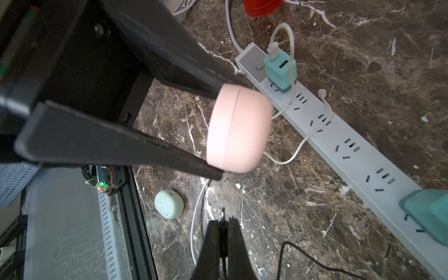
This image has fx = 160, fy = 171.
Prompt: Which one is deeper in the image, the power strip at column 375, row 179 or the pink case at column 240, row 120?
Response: The power strip

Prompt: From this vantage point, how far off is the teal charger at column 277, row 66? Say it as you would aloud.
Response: Twenty-one centimetres

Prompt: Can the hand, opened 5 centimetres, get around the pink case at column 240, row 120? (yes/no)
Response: Yes

